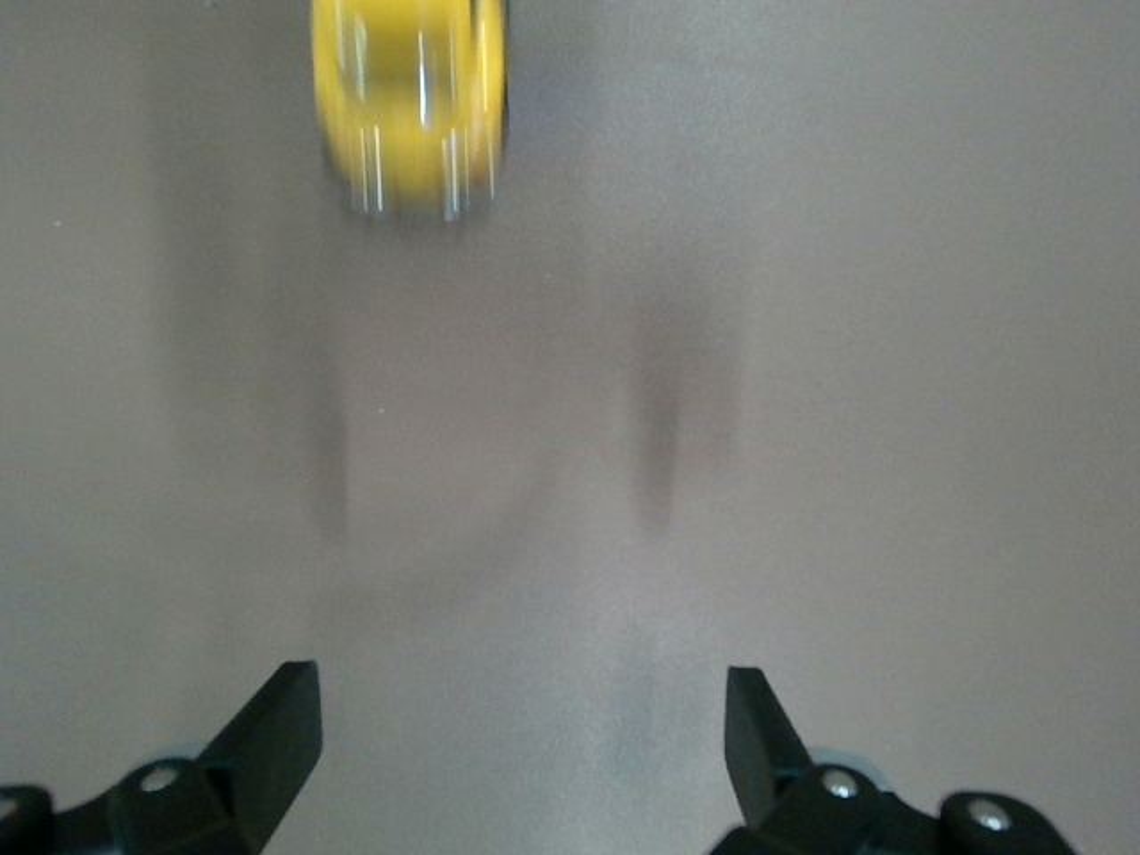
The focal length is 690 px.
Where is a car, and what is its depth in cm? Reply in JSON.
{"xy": [408, 107], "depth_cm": 17.4}
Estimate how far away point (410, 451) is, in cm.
19.3
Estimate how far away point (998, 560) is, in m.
0.206
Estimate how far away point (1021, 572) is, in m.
0.207
